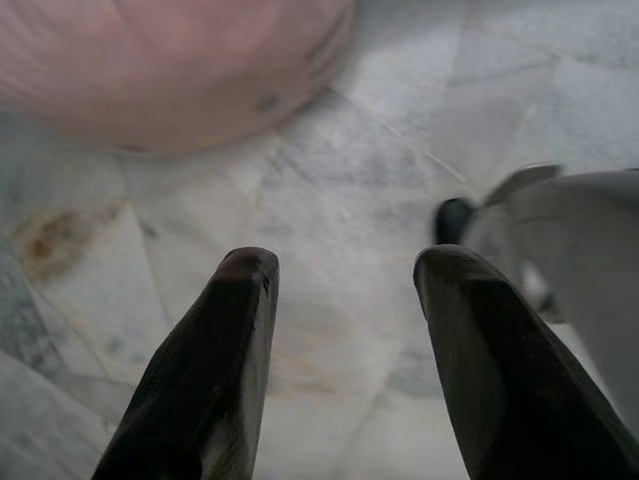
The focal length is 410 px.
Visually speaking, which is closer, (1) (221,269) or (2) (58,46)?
(1) (221,269)

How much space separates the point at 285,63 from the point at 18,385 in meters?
0.83

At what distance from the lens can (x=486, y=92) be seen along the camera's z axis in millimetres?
568

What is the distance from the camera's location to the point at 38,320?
29.15 inches

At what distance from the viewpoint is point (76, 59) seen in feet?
1.15

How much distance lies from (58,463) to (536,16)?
113.6 centimetres

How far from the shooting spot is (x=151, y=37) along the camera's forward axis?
1.121ft

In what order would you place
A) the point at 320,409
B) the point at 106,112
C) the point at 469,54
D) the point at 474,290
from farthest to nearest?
the point at 320,409, the point at 469,54, the point at 106,112, the point at 474,290

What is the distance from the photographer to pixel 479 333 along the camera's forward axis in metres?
0.07

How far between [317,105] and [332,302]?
11.86 inches

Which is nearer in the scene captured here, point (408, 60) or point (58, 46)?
point (58, 46)

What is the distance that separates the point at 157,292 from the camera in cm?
68.0

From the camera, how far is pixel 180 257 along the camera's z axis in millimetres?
666

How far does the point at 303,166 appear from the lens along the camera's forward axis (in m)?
0.61

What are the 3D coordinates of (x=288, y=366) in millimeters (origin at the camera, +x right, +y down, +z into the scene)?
(-58, 213, 664)

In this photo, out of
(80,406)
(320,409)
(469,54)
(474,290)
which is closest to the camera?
(474,290)

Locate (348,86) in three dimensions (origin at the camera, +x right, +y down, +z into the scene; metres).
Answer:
(0.038, -0.220, 0.591)

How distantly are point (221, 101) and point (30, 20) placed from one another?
0.17 meters

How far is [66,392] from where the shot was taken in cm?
78.2

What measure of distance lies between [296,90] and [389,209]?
0.22 metres

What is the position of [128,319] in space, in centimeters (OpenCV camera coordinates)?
(-33.6, 14.2, 69.2)

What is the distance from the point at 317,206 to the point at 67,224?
17.75 inches

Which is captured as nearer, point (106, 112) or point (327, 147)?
point (106, 112)
